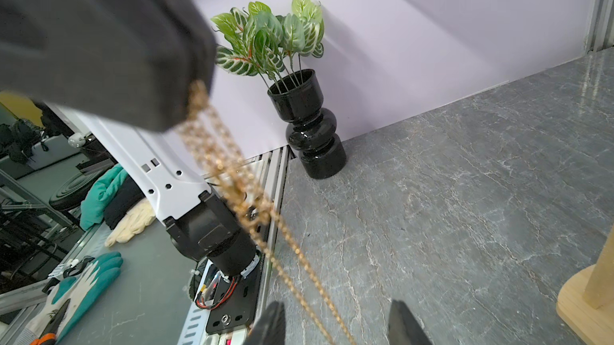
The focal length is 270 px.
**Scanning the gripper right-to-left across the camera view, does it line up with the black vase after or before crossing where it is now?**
After

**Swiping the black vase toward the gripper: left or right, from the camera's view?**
Right

